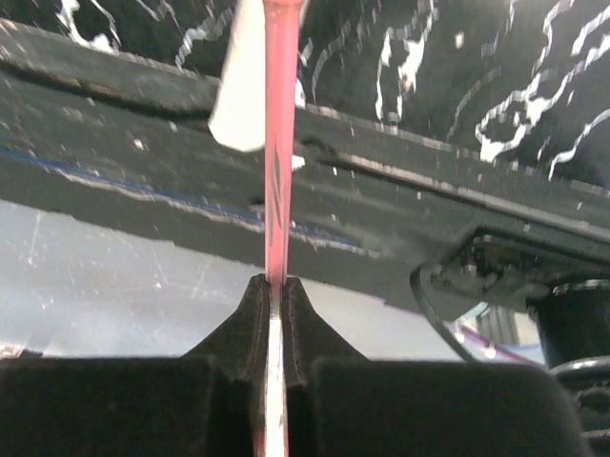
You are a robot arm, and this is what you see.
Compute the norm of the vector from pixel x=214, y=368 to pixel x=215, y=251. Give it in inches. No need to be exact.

12 in

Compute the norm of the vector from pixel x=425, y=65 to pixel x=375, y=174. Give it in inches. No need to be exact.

3 in

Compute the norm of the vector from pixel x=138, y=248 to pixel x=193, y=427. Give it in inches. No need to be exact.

13 in

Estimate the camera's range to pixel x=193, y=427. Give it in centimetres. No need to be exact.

3 cm

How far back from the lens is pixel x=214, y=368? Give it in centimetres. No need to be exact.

4 cm

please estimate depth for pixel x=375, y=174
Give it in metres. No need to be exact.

0.25 m

